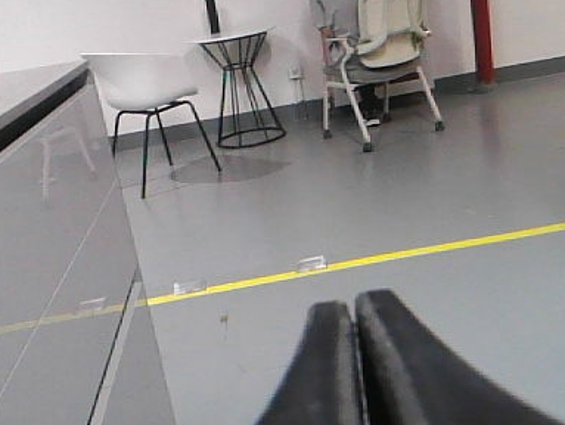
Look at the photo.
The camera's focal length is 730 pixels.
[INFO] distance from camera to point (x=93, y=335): 106 cm
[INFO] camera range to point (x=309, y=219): 308 cm
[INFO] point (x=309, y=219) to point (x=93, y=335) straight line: 207 cm
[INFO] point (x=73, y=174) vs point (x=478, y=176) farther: point (x=478, y=176)
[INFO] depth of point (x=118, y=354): 117 cm
